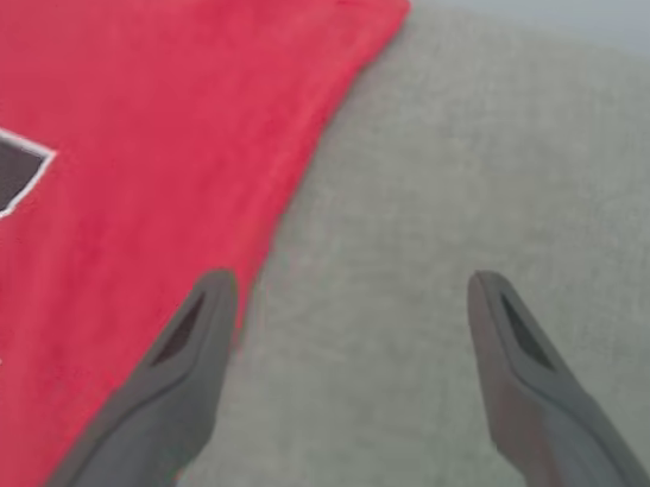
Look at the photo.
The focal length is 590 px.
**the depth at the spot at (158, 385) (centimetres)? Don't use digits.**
Eight centimetres

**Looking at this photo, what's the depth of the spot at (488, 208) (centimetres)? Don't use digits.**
Twenty-six centimetres

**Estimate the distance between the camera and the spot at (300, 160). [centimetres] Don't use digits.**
Twenty-six centimetres

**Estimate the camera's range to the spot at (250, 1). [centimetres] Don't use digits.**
Twenty-nine centimetres

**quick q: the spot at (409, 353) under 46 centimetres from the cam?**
Yep

